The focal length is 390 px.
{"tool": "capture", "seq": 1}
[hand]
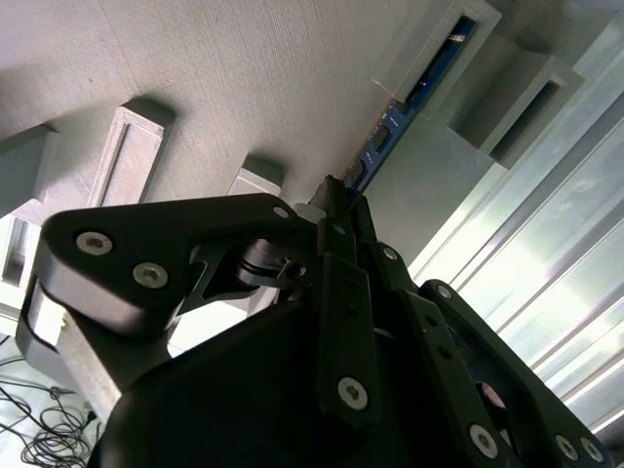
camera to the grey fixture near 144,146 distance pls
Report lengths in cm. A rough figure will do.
Around 14 cm.
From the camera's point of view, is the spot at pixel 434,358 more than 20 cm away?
Nope.
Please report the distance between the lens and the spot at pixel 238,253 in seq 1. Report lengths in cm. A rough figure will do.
Around 11 cm.
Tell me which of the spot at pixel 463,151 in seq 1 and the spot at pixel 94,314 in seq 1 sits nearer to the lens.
The spot at pixel 94,314 in seq 1.
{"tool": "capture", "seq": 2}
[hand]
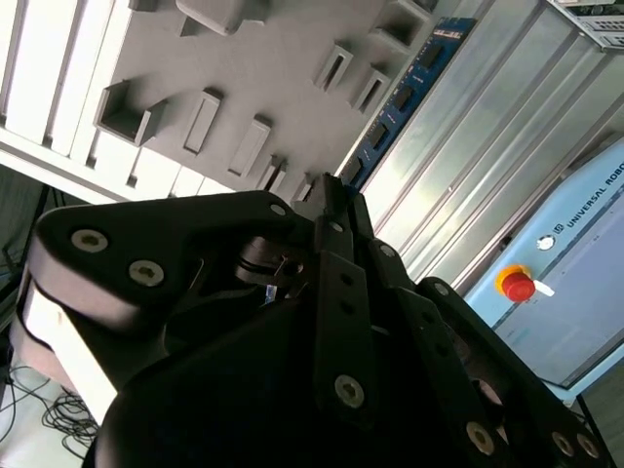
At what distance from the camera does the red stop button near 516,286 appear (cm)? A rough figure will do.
Around 38 cm.
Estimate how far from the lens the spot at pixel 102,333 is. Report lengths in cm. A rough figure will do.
Around 7 cm.
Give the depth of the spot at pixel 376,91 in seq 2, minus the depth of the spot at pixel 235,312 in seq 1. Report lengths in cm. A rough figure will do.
11 cm.
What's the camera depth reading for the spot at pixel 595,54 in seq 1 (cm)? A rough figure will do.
Around 14 cm.
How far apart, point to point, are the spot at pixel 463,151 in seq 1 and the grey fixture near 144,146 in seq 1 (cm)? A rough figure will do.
Around 12 cm.
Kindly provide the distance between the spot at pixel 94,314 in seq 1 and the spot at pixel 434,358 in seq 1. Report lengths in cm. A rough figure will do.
Around 7 cm.
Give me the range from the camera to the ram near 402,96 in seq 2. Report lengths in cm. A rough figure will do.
Around 16 cm.
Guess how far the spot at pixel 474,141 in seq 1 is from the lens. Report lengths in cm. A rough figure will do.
Around 14 cm.
